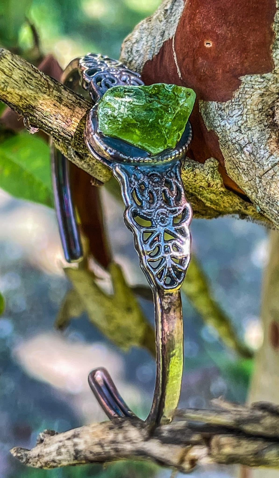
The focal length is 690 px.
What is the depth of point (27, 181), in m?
0.165
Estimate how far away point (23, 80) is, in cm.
11.6
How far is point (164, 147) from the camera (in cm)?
11.1
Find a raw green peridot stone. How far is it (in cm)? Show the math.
Position in the image: (146, 114)
Opposite edges: (98, 116), (190, 113)
Span in pixels = √((190 - 98)² + (116 - 113)²) = 92 px
True span ≈ 1.5 cm
Depth = focal length × true span / span in pixels = 690 × 1.5 / 92 = 11.2 cm
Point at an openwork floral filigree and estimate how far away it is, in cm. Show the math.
Position in the image: (157, 221)
Opposite edges: (146, 166), (173, 289)
Span in pixels = √((173 - 146)² + (289 - 166)²) = 126 px
True span ≈ 2.0 cm
Depth = focal length × true span / span in pixels = 690 × 2.0 / 126 = 11.0 cm
